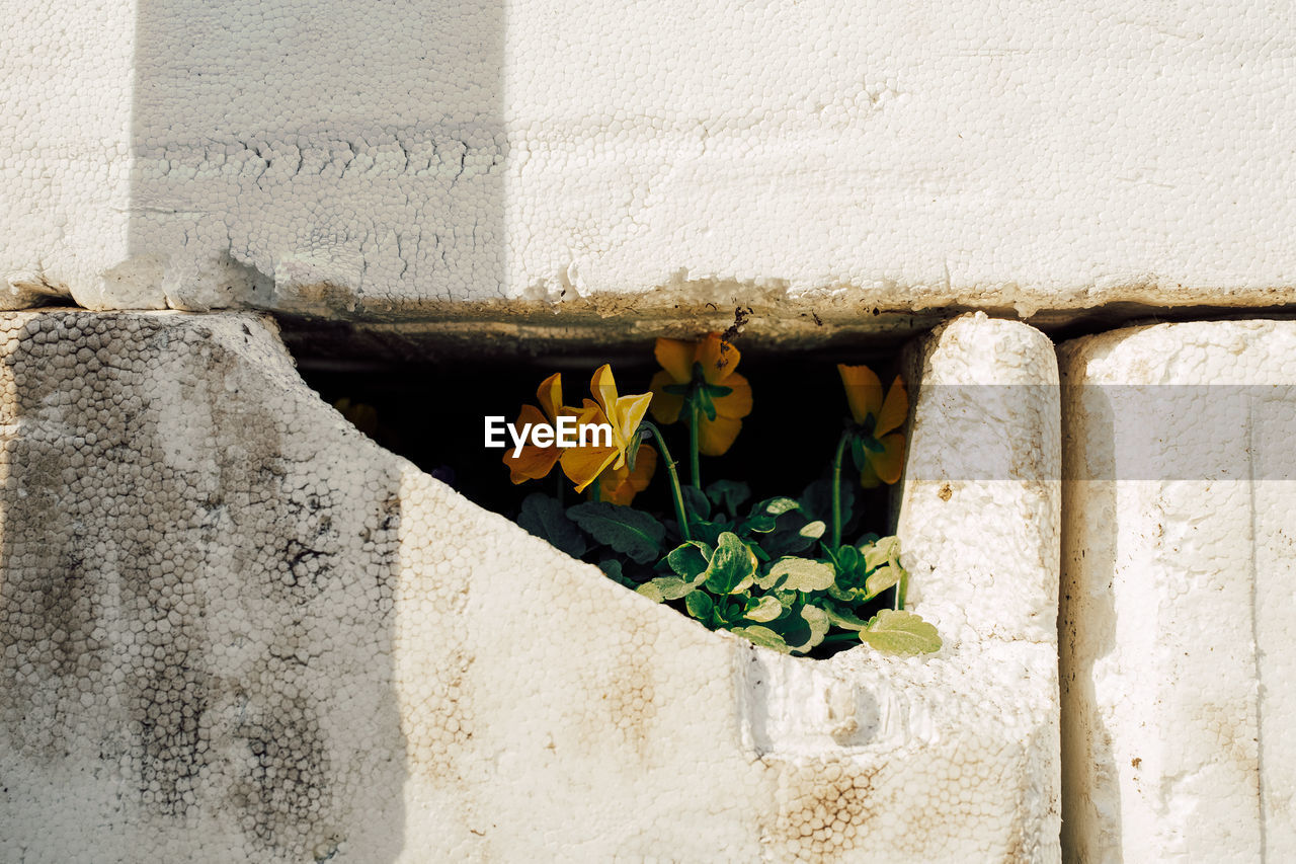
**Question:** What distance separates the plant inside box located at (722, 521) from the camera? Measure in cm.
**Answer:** 30.9

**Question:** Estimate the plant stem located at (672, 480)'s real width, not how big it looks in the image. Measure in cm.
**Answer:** 0.3

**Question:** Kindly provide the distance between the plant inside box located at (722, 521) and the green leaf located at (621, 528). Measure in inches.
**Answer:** 1.5

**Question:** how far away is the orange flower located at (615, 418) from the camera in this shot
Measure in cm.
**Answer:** 27.5

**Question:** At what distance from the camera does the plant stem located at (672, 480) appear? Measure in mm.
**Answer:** 297

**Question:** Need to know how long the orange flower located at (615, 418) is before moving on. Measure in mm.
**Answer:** 39

